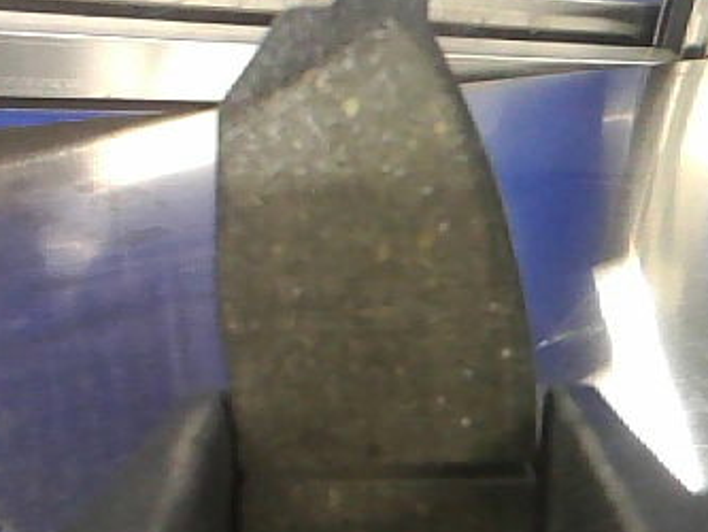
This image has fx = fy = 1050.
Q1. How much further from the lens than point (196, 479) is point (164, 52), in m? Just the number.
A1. 0.536

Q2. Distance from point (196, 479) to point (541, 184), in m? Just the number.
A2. 0.536

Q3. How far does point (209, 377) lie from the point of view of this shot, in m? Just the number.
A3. 0.464

